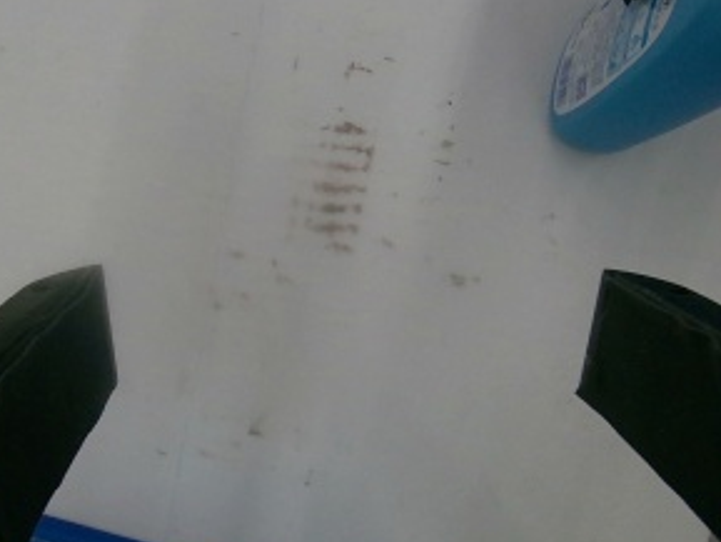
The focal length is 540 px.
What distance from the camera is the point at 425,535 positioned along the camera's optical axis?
31.4 centimetres

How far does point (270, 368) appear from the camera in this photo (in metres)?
0.309

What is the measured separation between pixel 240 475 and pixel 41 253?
17.8 cm

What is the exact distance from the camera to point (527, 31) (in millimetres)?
308

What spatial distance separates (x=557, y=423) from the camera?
31.5cm

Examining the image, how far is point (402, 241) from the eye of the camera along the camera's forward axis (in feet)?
1.014

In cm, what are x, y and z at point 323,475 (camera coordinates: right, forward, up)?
(-2.2, 31.2, -11.8)

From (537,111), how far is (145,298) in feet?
0.803

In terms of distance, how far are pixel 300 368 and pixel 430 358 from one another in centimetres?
7.3

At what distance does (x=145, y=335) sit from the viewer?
1.006 feet

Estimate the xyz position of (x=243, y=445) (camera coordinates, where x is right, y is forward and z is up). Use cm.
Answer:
(-6.9, 31.0, -10.2)

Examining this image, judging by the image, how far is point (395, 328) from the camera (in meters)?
0.310

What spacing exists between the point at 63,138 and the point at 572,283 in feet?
0.995

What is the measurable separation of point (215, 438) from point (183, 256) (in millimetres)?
108

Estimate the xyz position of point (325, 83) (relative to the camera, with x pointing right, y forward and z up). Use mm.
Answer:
(-20, 305, 105)

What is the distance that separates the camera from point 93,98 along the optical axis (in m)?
0.302

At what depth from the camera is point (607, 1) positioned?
0.821 feet

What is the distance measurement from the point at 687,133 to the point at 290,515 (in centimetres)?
30.5
